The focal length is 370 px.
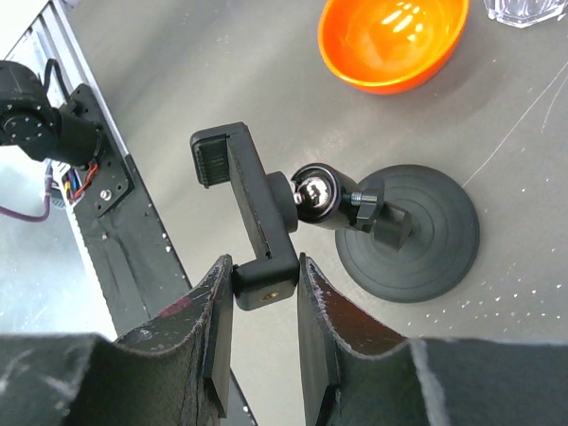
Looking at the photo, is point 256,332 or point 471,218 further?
point 256,332

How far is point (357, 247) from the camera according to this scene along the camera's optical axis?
0.310 metres

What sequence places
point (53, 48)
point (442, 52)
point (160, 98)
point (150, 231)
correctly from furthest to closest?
1. point (53, 48)
2. point (160, 98)
3. point (150, 231)
4. point (442, 52)

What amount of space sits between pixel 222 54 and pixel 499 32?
278 mm

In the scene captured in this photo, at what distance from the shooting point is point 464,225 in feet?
0.917

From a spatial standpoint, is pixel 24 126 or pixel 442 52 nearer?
pixel 442 52

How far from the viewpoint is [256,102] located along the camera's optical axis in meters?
0.395

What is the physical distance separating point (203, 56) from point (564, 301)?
424 mm

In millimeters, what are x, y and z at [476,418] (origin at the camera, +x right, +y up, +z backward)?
(16, -17, -31)

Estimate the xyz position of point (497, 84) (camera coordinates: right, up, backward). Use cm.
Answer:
(17.1, 10.3, -29.6)

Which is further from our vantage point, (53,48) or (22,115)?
(53,48)

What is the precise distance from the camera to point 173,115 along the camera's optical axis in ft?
1.461

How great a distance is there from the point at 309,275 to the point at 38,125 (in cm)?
39.4

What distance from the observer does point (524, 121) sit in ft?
0.932

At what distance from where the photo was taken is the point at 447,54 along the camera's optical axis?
26.6 centimetres

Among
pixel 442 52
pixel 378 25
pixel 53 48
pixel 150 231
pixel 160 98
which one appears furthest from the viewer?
pixel 53 48

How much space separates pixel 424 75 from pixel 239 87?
0.678 ft

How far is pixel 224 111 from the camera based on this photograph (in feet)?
1.352

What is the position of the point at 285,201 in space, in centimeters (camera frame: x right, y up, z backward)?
(0.0, 0.5, -14.4)

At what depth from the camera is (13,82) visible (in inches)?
14.72

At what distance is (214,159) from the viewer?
0.161 metres

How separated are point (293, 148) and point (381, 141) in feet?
0.281

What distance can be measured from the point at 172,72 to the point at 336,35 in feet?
0.766
